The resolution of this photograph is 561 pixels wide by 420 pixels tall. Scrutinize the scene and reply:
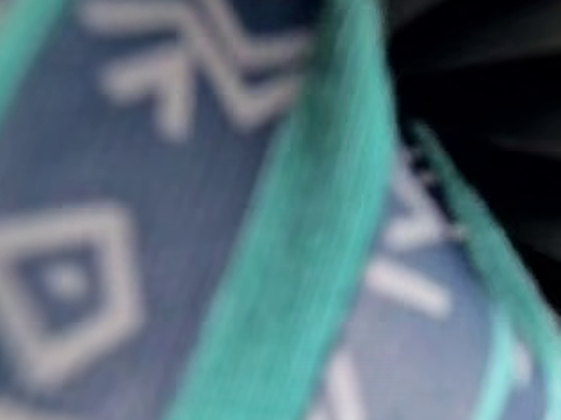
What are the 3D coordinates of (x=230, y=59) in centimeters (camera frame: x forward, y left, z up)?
(4.7, 0.4, 1.2)

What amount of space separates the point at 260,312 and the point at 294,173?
12mm

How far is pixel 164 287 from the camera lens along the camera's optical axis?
0.131 ft

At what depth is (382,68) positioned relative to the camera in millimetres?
50

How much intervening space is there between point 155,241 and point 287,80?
18 mm

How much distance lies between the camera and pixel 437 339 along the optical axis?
4.8cm

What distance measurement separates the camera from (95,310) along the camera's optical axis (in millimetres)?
38

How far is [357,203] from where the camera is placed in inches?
1.80

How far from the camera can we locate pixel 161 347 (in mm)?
39

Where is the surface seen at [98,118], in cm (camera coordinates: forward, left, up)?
(4.1, 1.3, 0.6)

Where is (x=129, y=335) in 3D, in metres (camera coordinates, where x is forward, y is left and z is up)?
(0.038, 0.011, -0.009)

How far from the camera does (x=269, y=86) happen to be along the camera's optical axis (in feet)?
0.155

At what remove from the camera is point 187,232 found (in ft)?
0.136

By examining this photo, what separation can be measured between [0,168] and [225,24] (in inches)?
0.82

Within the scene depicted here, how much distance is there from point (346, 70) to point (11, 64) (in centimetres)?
2.5

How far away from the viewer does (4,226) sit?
0.123 feet
